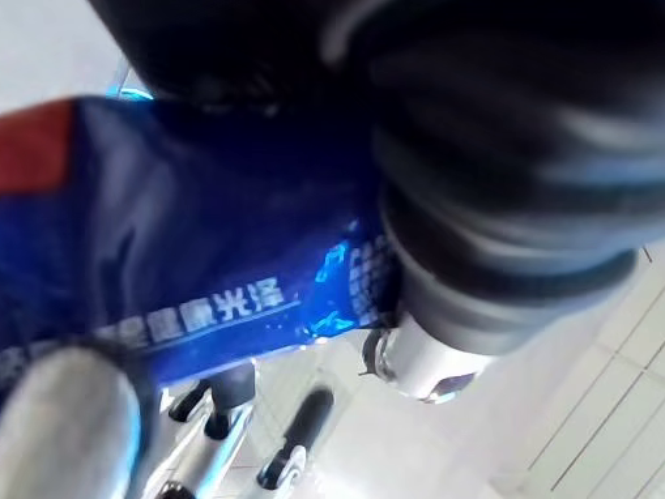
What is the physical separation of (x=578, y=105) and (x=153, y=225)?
6.9cm

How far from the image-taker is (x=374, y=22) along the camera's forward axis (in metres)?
0.064

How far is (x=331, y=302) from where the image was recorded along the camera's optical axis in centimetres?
8.1

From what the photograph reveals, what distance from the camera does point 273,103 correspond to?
2.79 inches

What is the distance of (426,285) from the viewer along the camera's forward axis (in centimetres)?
6.6

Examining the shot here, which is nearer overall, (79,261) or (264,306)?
(79,261)

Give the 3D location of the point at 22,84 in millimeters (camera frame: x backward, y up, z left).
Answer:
(-383, 148, 280)

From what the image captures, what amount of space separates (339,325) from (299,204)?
0.031m

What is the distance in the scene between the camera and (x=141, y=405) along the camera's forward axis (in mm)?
68

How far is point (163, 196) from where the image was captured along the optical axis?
7.3cm

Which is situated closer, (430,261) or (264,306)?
(430,261)

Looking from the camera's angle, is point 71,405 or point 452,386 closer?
point 71,405

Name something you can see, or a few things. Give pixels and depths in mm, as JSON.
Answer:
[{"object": "blue tube", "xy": [114, 255], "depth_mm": 68}]

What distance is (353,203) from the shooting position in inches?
2.76

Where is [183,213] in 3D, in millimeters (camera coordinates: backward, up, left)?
(-73, 6, 27)

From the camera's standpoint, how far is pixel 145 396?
0.070 m

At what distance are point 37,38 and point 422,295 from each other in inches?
17.97
